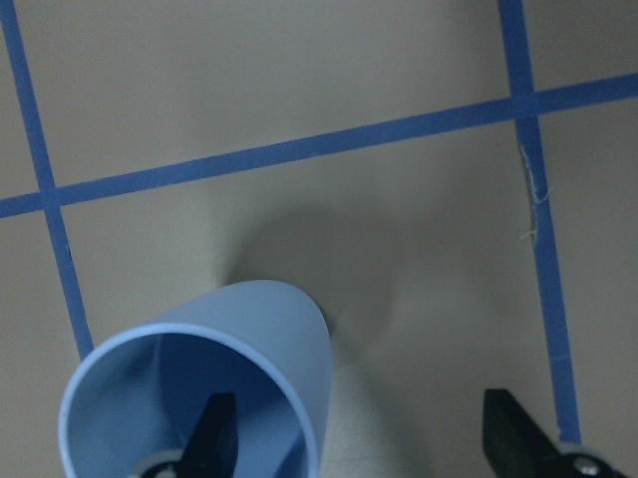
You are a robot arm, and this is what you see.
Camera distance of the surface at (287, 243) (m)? 0.226 metres or so.
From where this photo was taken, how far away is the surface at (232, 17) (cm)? 21.5 centimetres or so.
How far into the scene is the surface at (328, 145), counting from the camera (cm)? Close to 21.6 centimetres.
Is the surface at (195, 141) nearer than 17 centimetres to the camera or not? No
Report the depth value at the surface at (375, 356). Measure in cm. Around 22.7 centimetres.
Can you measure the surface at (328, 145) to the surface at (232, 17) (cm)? roughly 7.4 centimetres
